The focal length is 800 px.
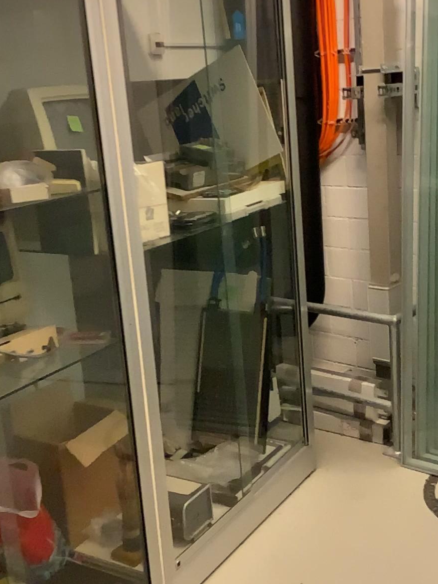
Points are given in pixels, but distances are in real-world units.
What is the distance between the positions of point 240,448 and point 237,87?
139 cm

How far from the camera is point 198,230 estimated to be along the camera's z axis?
3153 millimetres

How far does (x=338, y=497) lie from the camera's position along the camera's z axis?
9.84 feet

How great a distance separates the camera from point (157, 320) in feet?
11.0

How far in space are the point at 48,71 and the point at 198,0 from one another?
2.02 ft

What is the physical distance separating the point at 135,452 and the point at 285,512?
0.85m

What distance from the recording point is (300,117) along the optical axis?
356cm

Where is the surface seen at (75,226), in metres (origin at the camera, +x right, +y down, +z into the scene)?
(-0.43, -0.20, 2.40)

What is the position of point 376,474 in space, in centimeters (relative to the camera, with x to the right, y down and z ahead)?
(61, 71, 314)

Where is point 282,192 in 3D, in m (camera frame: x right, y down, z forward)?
(0.24, -0.38, 3.00)

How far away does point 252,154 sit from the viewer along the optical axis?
9.35 feet

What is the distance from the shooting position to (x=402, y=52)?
10.5 ft

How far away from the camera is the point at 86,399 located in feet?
9.20

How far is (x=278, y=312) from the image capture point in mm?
3286

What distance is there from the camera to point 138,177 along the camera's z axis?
2.52m
